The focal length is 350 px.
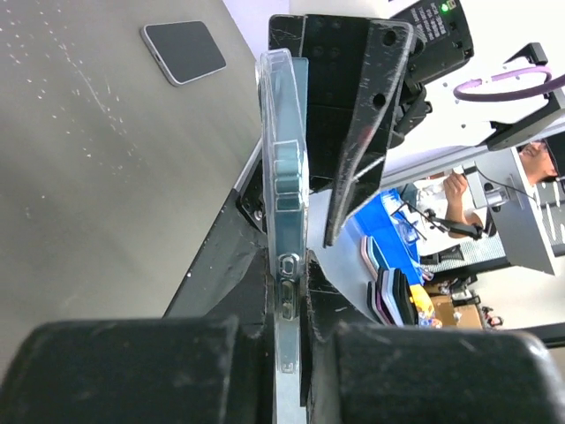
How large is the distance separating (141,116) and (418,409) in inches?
14.49

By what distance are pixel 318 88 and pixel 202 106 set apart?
27.5 centimetres

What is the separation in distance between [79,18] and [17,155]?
16.1cm

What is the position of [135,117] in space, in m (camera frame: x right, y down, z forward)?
(-0.148, -0.092, 0.334)

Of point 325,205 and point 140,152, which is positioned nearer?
point 140,152

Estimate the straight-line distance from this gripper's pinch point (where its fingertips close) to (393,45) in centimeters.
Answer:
12.6

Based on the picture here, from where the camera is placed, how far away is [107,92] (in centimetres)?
31.3

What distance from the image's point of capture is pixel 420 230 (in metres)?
1.084

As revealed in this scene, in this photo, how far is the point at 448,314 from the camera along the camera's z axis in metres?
3.998

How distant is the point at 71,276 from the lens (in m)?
0.237

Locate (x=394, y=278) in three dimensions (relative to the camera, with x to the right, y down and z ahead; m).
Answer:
(0.234, 0.144, 0.753)

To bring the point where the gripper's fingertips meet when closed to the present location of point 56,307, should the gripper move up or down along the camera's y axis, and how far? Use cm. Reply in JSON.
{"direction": "down", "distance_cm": 4.3}

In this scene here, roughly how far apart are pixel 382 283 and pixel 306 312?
2.338 ft

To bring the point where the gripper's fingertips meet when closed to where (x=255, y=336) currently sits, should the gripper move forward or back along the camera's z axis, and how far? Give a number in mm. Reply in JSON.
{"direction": "back", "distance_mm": 108}

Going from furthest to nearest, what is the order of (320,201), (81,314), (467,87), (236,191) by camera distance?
1. (320,201)
2. (236,191)
3. (467,87)
4. (81,314)

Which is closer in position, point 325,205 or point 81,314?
point 81,314

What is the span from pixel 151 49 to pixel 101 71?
8.9 centimetres

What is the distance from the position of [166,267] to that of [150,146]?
0.399 ft

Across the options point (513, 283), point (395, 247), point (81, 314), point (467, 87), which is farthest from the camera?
point (513, 283)

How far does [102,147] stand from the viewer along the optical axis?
291 mm

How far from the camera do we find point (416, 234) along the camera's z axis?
40.90 inches

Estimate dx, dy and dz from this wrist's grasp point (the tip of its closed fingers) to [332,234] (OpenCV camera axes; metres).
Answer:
(0.022, -0.008, 0.024)

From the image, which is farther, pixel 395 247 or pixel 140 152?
pixel 395 247

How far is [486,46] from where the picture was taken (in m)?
0.614

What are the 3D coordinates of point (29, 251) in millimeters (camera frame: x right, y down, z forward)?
(-165, 25, 218)

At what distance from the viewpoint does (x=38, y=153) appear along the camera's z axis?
0.793ft

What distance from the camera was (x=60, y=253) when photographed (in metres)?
0.234
